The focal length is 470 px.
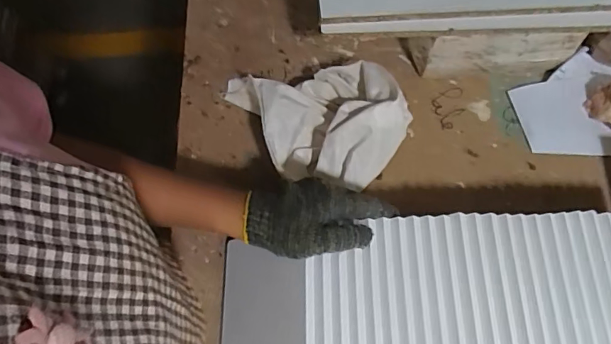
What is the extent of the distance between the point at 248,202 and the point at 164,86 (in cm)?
133.3

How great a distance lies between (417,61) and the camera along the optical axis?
67.1 cm

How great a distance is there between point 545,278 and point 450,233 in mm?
113

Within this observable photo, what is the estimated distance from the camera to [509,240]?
50.0cm

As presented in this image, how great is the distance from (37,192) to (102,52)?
5.346 ft

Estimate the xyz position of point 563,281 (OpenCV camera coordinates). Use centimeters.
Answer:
(27.9, 11.9, 48.8)

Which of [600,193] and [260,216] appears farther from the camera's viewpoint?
[600,193]

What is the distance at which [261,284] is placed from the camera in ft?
1.952

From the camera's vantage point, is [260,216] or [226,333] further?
[226,333]

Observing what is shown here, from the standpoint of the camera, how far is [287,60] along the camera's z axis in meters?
0.693

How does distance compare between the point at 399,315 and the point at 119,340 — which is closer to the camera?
the point at 119,340

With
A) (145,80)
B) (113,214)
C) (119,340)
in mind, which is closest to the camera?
(119,340)

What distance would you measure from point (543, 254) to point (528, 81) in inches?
12.30

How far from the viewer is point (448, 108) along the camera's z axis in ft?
2.177

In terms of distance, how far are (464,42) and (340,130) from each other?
0.694ft

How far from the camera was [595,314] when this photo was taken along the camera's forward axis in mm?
477

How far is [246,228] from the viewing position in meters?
0.484

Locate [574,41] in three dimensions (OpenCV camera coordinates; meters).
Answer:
(0.370, -0.180, 0.614)

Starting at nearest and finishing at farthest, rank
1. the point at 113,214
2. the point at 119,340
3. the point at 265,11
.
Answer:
1. the point at 119,340
2. the point at 113,214
3. the point at 265,11

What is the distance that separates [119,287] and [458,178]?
477mm

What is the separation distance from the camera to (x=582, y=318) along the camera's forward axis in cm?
47.7

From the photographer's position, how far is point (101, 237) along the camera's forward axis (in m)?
0.282

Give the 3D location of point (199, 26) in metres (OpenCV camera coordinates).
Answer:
(-0.163, -0.226, 0.730)
